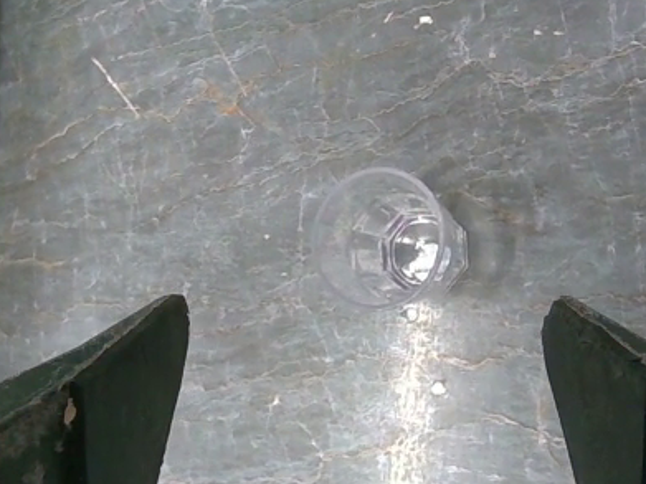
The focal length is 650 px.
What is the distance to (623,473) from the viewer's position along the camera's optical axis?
0.329 feet

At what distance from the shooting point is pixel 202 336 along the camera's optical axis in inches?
16.07

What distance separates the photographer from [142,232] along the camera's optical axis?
1.443ft

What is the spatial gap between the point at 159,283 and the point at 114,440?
1.071ft

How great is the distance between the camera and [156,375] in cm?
13.2

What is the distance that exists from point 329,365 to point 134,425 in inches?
9.90

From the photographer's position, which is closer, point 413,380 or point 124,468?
point 124,468

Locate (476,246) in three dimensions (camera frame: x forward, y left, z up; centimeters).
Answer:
(33.3, -8.1, -0.3)

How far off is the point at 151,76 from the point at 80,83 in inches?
2.66

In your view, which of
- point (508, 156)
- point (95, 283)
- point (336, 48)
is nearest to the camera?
point (508, 156)

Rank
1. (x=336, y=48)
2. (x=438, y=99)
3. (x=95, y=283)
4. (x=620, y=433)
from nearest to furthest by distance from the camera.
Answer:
(x=620, y=433) → (x=438, y=99) → (x=336, y=48) → (x=95, y=283)

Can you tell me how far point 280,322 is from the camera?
383 millimetres

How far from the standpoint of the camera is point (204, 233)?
416 millimetres

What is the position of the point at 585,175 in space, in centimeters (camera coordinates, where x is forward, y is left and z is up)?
(31.1, -13.0, 3.3)

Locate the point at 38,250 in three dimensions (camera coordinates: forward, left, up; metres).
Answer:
(0.484, 0.206, -0.006)

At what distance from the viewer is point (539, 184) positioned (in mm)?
321

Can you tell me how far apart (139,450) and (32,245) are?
409 mm

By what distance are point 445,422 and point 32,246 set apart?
1.082ft

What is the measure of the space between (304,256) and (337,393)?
8.1 cm

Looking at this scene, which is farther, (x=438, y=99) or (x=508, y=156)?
(x=438, y=99)

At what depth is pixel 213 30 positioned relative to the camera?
1.413 ft

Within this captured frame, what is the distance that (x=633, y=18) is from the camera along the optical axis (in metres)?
0.307

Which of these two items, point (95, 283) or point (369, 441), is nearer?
point (369, 441)
